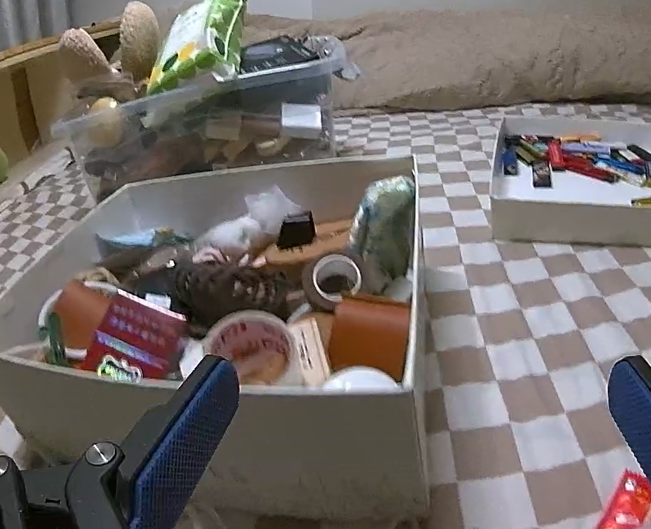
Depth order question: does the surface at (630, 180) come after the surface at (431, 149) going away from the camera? No.
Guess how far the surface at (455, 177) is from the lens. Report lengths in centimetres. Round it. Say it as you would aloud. Fifty-seven centimetres.
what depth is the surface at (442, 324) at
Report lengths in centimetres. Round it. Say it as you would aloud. Thirty-four centimetres.
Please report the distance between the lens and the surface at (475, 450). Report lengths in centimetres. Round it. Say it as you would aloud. Twenty-three centimetres.
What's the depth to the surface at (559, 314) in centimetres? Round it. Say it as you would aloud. Thirty-two centimetres.
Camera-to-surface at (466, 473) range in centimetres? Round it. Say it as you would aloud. Twenty-two centimetres.
